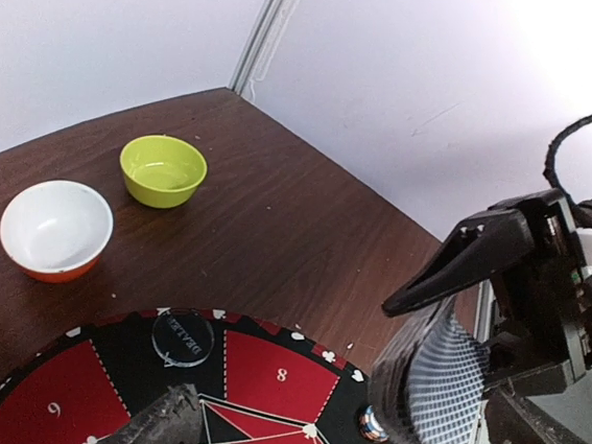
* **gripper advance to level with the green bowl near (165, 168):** 362 millimeters
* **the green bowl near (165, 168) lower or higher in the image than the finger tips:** higher
